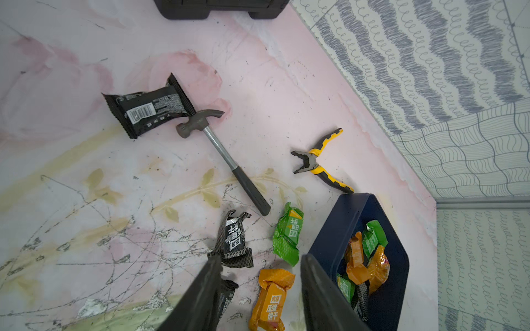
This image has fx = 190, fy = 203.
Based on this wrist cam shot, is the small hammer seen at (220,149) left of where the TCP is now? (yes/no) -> yes
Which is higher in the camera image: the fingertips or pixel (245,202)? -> pixel (245,202)
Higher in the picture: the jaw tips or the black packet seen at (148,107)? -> the black packet seen at (148,107)
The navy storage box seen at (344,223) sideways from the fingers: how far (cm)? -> 14.2 cm right
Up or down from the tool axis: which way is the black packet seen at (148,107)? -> up
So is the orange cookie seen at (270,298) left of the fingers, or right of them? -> right
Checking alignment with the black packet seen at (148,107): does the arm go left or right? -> left
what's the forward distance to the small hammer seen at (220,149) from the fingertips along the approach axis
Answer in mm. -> about 171 mm
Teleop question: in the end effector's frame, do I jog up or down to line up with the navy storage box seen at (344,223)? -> down
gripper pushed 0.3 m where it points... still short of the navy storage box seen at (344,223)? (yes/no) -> no
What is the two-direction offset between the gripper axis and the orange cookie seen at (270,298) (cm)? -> 1.3 cm right and 17.3 cm down
